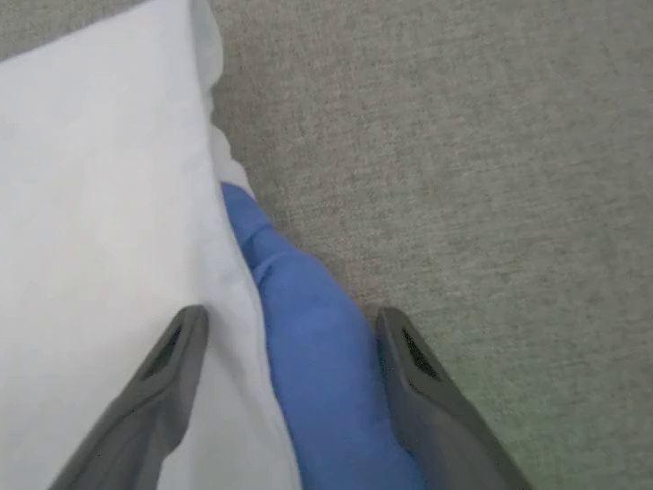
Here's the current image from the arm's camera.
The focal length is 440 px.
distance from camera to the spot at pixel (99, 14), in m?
0.141 meters
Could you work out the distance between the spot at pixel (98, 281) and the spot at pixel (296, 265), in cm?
5.4 centimeters
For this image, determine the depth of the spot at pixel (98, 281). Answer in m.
0.111 meters
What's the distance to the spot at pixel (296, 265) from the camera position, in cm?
10.1 centimeters
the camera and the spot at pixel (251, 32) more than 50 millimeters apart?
yes
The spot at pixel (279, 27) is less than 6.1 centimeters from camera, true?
no
